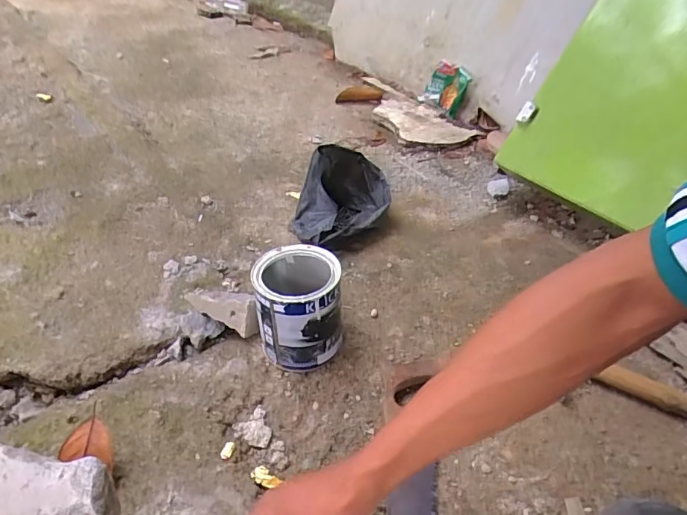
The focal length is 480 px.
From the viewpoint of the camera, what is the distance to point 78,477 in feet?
1.196

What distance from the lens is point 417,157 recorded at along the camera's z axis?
109.8 centimetres

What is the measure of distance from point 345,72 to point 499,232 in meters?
0.834

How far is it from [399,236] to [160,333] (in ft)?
1.412

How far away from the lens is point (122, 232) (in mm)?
852

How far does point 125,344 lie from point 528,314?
0.541 metres

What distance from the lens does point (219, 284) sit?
77.2 centimetres

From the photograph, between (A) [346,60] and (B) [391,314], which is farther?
(A) [346,60]

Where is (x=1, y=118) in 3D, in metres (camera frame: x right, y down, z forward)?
(-0.819, -0.333, 1.154)

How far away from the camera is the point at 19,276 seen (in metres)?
0.755

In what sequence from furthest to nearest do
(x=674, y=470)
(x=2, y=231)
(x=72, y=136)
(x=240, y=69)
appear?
(x=240, y=69), (x=72, y=136), (x=2, y=231), (x=674, y=470)

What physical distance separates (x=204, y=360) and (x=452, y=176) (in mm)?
664

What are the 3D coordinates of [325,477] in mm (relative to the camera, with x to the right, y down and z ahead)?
(-14, 179, 393)

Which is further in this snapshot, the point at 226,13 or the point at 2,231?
the point at 226,13

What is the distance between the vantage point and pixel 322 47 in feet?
5.305

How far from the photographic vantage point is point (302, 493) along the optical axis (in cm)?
39.0

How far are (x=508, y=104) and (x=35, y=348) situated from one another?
3.725ft

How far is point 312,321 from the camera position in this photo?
0.580 meters

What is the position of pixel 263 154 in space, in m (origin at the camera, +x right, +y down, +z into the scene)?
(-0.180, -0.232, 1.084)

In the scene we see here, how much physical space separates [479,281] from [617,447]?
0.985ft

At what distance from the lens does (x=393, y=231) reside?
877mm

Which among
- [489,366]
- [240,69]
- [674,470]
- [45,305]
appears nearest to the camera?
[489,366]

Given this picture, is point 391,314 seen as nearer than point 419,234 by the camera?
Yes
